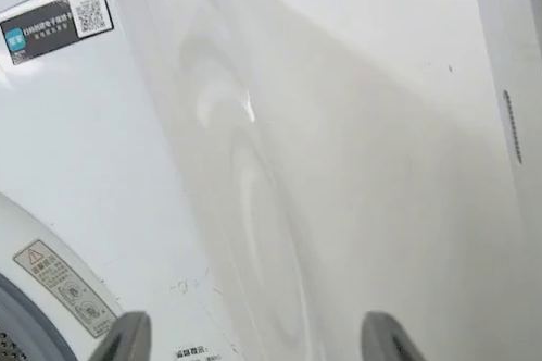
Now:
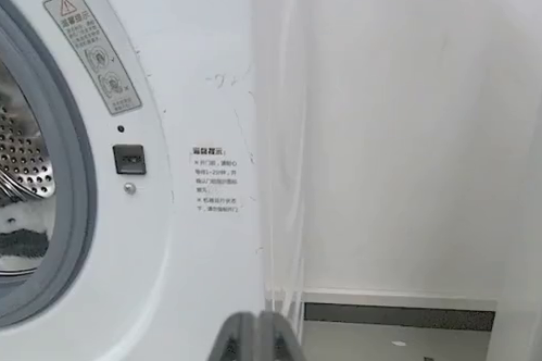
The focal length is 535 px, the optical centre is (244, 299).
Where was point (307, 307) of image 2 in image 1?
out of view
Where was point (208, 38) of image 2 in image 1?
[162, 252]
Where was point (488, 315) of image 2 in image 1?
out of view
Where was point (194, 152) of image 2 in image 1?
[178, 356]
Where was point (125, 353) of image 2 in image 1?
out of view
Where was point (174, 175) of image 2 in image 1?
out of view
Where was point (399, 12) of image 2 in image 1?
[357, 152]
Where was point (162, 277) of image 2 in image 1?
out of view
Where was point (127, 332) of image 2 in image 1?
out of view
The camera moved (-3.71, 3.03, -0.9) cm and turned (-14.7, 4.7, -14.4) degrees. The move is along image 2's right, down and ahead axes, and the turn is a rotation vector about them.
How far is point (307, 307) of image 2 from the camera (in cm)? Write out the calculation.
Same point in image 1: out of view, so can't triangulate
Estimated depth ≈ 102.0 cm
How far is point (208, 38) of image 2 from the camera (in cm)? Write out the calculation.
Same point in image 1: (162, 252)
Lens distortion: small
With the camera's turn undone = (162, 252) rotated by (14.7, -4.7, 14.4) degrees = (144, 80)
Shift in x = 144 − 208 = -64 px
Pixels from centre = 144 − 244 = -100 px
Depth = (focal length × move right − pixels from centre × move ahead) / shift = (535 × (-3.71) − (-100) × (-0.9)) / (-64) = (-1984.85 − 90) / (-64) = -2074.85 / (-64) = 32.4 cm
